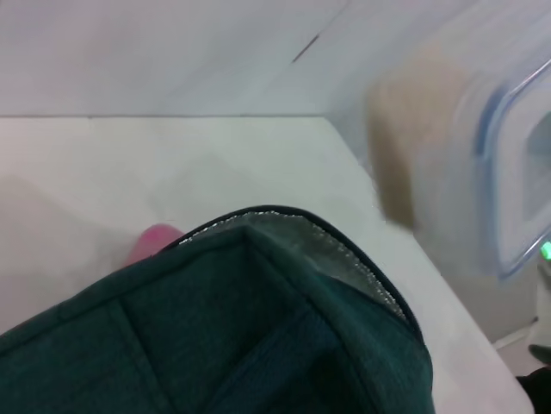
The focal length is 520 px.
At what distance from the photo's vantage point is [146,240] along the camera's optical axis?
413 mm

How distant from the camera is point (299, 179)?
2.369 feet

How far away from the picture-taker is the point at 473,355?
2.593 feet

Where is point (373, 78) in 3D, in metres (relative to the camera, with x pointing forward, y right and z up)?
(0.860, 0.168, 0.215)

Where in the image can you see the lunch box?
[508,165]

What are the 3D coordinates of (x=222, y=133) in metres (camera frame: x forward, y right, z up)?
(0.649, -0.059, 0.094)

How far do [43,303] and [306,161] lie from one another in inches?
18.75

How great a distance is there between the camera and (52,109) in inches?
17.97

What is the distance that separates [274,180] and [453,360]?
14.07 inches

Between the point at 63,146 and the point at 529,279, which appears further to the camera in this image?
the point at 529,279

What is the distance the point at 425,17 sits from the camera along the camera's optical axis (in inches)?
29.39

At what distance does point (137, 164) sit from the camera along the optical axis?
51.1 centimetres

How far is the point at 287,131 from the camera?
780 mm

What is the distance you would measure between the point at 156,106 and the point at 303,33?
183 millimetres

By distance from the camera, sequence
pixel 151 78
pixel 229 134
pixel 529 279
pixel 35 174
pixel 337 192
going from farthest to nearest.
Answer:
pixel 529 279 > pixel 337 192 > pixel 229 134 > pixel 151 78 > pixel 35 174

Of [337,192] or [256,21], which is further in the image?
[337,192]

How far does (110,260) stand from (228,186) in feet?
0.659

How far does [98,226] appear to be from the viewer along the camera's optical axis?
1.429ft
